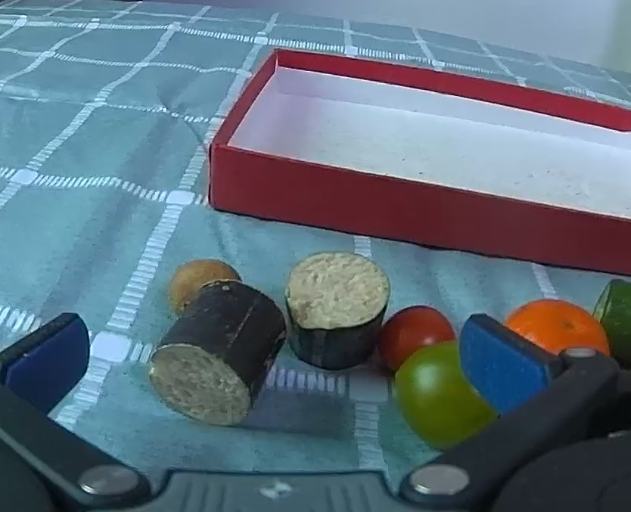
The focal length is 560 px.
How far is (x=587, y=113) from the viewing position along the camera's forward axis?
0.401 m

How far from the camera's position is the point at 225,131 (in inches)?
10.75

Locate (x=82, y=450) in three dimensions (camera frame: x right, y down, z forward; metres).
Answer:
(-0.030, 0.027, 0.068)

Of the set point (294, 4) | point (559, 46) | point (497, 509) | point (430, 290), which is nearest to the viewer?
point (497, 509)

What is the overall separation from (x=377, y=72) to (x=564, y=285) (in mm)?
226

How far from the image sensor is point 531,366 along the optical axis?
0.343 feet

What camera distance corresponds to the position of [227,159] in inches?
9.82

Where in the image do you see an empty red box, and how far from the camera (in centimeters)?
[473, 217], 25.1 centimeters

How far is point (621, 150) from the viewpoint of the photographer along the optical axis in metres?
0.406

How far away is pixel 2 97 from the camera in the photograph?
34.8 cm

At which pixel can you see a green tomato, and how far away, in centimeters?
[435, 395], 16.0 centimeters

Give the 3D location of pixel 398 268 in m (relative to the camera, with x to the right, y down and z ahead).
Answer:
(0.037, 0.006, 0.250)

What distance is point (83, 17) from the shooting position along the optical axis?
0.568 meters

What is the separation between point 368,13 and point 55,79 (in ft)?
3.048

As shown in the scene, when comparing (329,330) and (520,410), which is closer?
(520,410)

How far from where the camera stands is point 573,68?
0.652m

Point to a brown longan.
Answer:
(200,281)

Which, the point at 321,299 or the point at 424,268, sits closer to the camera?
the point at 321,299

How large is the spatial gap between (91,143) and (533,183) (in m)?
0.273

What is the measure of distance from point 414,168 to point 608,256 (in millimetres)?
128
